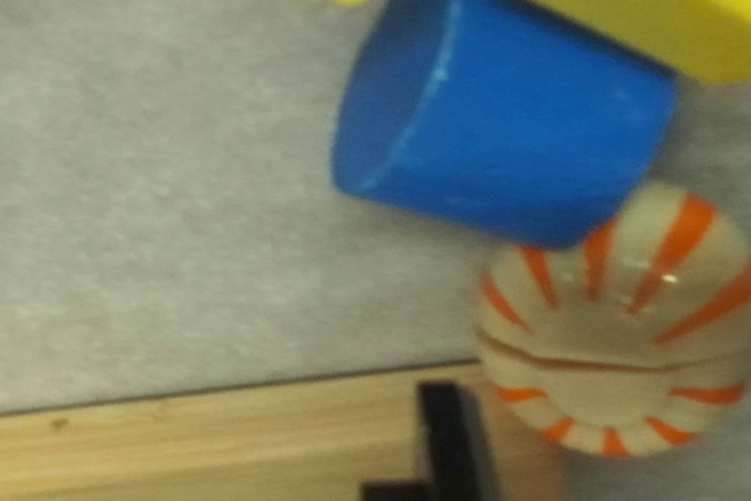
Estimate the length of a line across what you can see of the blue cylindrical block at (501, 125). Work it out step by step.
Actual size ≈ 5.0 cm
Opposite edges: (360, 49), (628, 195)
Size in pixels = √((628 − 360)² + (195 − 49)²) = 305 px
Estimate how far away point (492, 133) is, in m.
0.179
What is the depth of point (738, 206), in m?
0.243
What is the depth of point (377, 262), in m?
0.254
